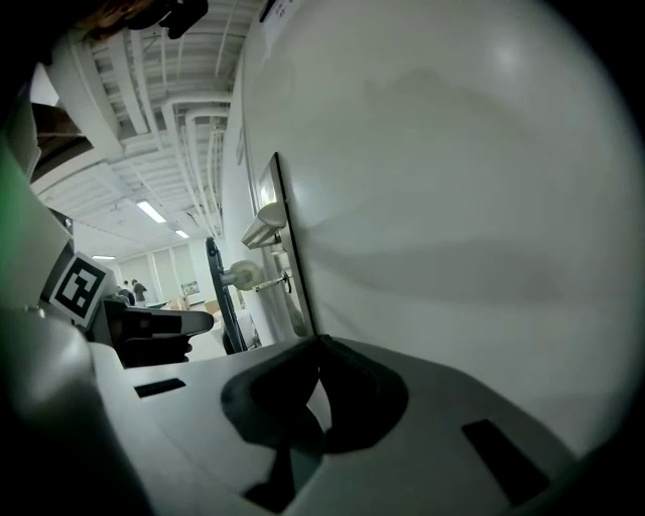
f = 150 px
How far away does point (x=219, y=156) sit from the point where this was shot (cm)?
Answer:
139.1
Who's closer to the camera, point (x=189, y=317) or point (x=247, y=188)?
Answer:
point (x=189, y=317)
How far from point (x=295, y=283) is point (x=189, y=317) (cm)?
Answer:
14.6
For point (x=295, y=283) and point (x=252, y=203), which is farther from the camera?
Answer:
point (x=252, y=203)
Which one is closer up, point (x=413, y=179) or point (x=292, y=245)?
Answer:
point (x=413, y=179)
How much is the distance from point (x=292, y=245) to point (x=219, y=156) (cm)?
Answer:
205.6
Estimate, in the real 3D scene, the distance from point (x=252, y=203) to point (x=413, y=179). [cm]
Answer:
41.6
